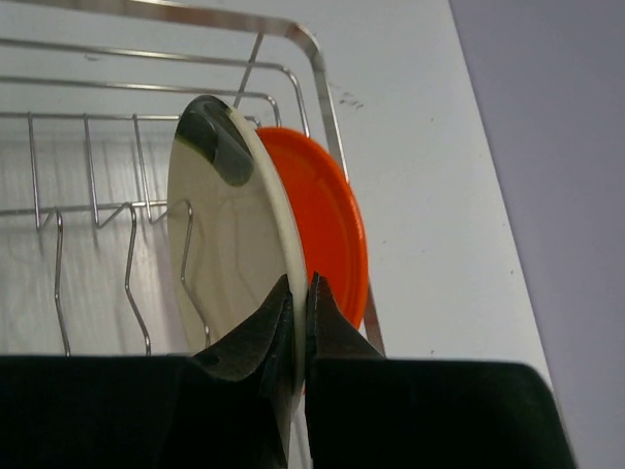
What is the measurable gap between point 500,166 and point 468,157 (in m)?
0.042

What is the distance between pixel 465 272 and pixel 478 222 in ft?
0.193

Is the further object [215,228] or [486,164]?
[486,164]

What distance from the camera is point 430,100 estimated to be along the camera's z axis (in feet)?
1.415

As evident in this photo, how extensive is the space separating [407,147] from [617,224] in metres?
0.197

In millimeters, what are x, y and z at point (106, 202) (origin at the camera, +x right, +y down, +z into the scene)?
(-141, -22, 280)

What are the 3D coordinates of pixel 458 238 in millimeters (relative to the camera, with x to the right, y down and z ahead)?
(146, 4, 405)

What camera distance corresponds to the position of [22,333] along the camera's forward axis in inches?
9.61

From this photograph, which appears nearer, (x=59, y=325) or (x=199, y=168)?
(x=199, y=168)

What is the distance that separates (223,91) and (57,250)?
161mm

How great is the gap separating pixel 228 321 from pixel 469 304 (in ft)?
0.886

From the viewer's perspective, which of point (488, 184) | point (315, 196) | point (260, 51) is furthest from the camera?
point (488, 184)

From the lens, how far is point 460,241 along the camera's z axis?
1.331 feet

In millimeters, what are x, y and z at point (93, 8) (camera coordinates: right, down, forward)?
(-105, -109, 195)

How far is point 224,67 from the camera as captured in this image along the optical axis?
1.111 feet

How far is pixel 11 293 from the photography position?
24.6 centimetres

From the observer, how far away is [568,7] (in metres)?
0.363

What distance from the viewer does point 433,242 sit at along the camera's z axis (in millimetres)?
391

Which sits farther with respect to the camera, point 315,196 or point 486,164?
point 486,164

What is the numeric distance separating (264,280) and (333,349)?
10.0 cm

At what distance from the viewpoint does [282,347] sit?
0.086m

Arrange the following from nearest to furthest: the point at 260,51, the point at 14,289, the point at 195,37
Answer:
the point at 14,289 → the point at 195,37 → the point at 260,51

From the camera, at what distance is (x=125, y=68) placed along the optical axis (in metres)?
0.304
